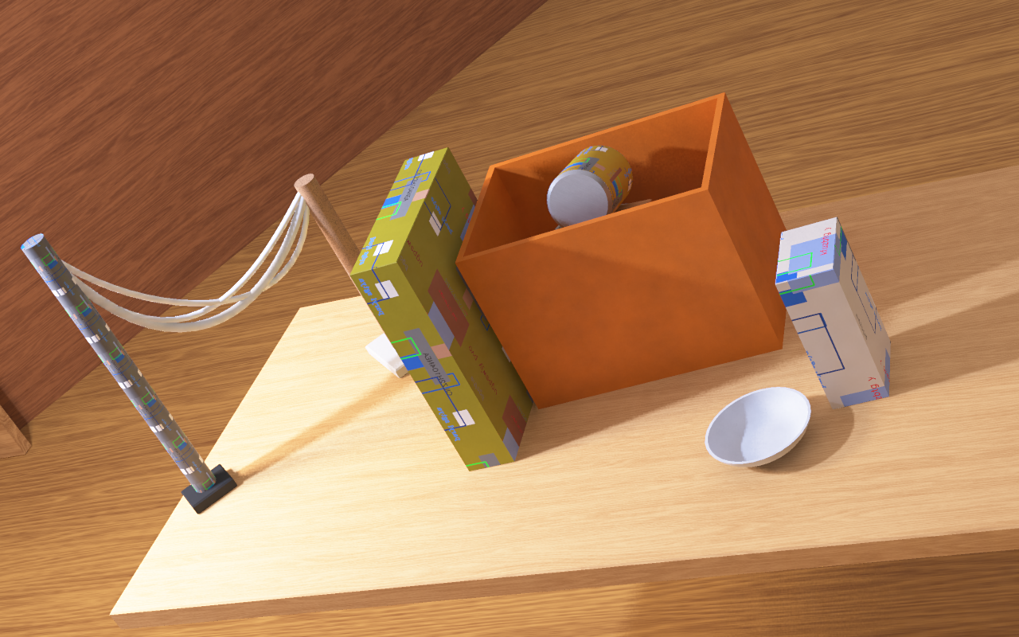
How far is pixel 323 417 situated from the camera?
2267 mm

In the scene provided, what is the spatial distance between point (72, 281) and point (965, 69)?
2135mm

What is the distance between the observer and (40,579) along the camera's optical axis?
11.858ft

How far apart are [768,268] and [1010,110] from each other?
160.2 cm

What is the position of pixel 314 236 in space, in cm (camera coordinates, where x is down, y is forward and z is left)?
(-20.2, 433.5, 47.8)

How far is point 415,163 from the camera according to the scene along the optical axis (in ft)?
6.67

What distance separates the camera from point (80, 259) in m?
4.22

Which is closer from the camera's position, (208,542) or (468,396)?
(468,396)

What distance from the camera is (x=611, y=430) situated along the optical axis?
1.97 meters

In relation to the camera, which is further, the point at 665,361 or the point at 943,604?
the point at 943,604

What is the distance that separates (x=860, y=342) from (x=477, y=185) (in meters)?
2.46

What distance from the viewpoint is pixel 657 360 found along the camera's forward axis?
198.5 centimetres

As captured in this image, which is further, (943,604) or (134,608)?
(943,604)

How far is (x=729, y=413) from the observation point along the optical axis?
186.0 cm

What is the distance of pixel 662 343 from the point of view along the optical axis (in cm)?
197.0

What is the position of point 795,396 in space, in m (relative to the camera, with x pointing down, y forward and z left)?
(0.080, 1.829, -0.296)

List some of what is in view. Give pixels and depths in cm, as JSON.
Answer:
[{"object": "bowl", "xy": [759, 427], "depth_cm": 184.6}, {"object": "can", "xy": [590, 186], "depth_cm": 193.0}]

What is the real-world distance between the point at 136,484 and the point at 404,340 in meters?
1.97
